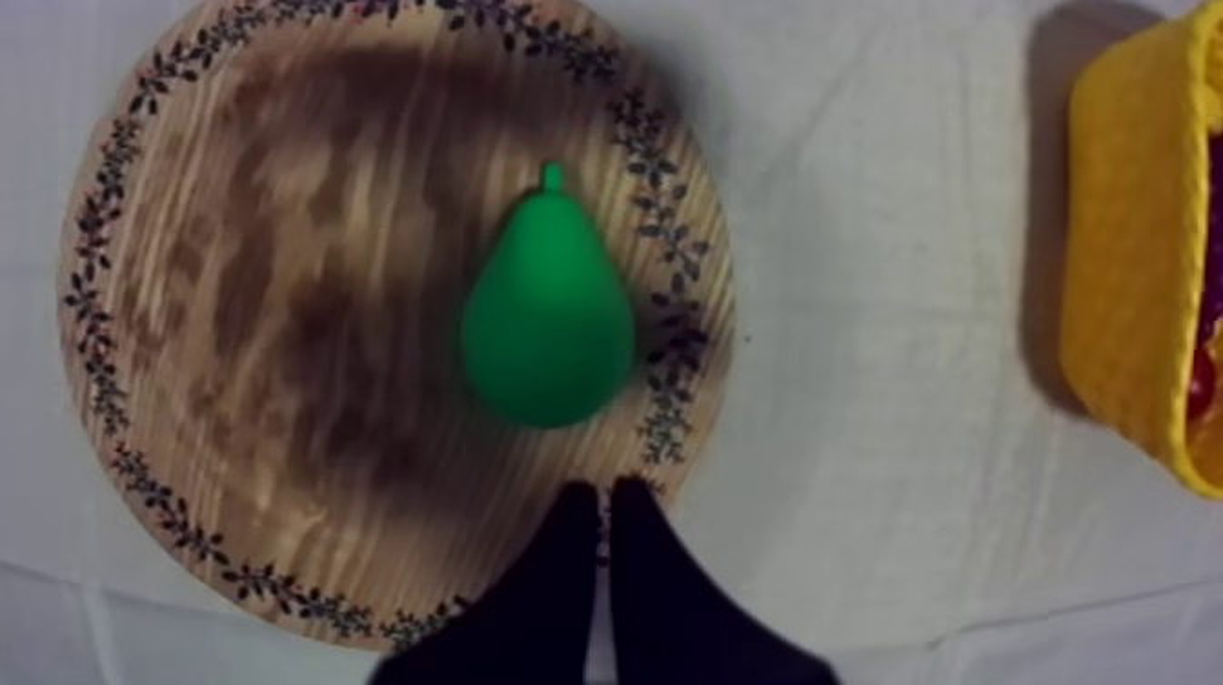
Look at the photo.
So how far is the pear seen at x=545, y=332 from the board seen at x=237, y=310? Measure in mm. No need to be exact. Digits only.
143

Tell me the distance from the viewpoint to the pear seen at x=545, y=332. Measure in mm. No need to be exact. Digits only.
226

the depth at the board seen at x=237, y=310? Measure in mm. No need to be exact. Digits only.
264

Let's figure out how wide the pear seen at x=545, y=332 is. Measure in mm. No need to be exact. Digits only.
56

